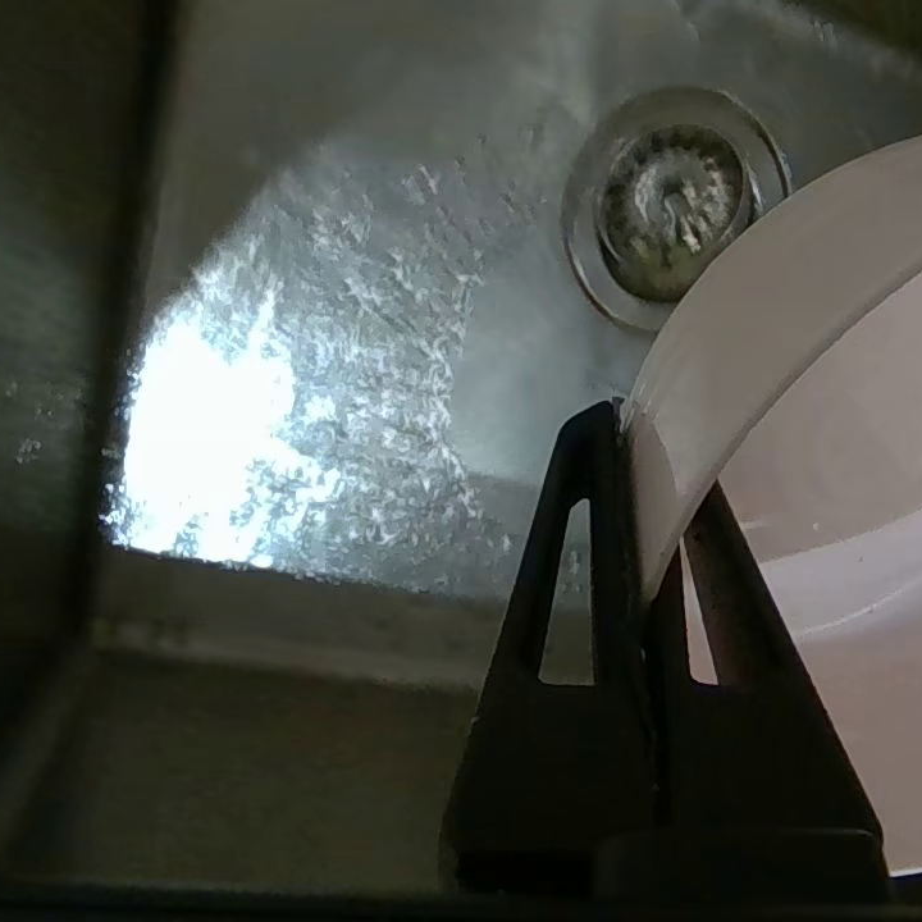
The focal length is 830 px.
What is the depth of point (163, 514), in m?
0.405
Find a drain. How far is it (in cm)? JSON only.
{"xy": [675, 205], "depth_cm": 42.0}
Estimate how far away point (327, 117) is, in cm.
37.0
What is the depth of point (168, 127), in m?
0.355
